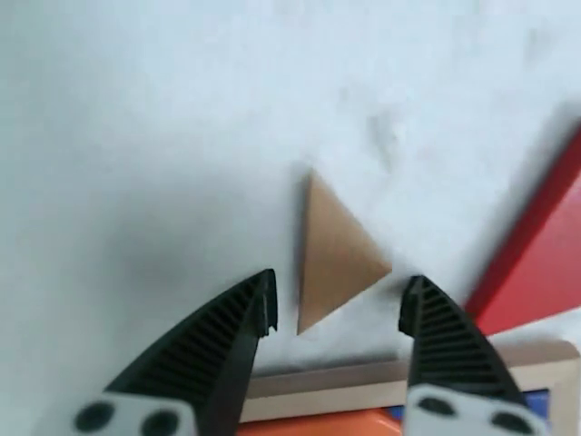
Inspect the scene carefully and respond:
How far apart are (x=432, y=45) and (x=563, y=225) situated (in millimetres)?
58

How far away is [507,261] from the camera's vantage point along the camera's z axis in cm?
11.7

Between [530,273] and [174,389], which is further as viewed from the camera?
[530,273]

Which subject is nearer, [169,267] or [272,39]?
[272,39]

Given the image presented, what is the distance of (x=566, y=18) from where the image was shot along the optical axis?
97 mm

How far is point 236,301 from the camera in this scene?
11.0 centimetres

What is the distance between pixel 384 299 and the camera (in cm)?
12.9

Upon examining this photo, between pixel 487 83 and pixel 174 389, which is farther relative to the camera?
pixel 487 83

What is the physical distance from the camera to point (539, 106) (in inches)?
4.13

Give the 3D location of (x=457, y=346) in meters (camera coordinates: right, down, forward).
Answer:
(0.036, 0.029, 0.093)

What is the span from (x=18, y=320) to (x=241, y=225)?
0.080 meters

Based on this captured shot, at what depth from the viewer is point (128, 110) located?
4.29 inches

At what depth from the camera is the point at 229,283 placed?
5.02 inches

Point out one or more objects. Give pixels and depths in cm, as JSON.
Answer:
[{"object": "small brown triangle", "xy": [335, 255], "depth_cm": 11.9}]

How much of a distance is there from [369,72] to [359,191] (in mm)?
32

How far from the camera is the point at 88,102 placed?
4.27 inches

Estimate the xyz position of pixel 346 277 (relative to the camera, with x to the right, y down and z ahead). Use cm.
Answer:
(1.4, 1.8, 12.2)

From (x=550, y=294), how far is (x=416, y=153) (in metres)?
0.057
